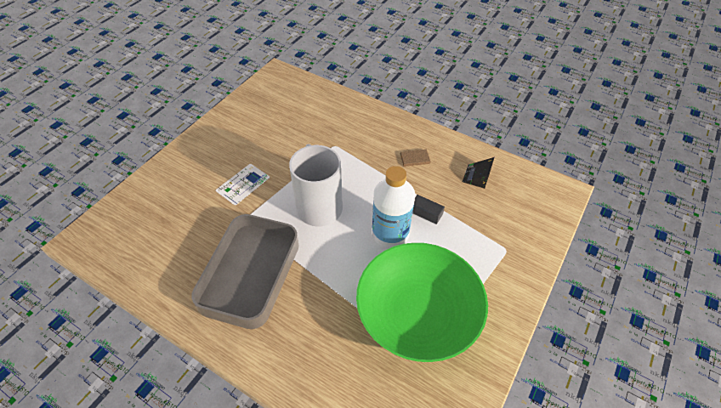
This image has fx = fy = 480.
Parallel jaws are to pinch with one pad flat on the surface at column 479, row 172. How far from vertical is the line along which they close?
41°

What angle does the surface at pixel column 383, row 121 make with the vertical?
90°

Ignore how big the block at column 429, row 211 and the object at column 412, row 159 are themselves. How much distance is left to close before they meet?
0.09 metres

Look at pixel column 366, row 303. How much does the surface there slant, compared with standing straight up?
41°

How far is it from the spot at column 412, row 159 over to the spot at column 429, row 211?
0.14 metres

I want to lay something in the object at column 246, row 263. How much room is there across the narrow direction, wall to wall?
0.11 metres

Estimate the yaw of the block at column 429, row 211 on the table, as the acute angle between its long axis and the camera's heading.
60°

